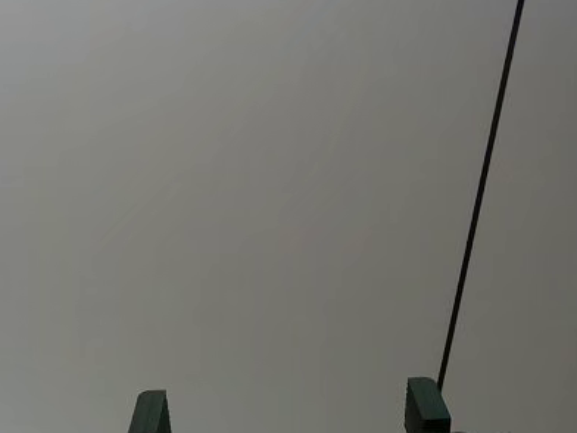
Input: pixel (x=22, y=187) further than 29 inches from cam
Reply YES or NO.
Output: NO
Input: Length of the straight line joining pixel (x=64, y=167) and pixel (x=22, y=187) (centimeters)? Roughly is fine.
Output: 5 centimeters
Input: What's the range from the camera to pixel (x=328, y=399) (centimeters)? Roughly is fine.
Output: 44 centimeters
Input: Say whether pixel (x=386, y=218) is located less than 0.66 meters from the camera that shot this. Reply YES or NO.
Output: YES
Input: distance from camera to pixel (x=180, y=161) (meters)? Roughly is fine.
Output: 0.46 meters
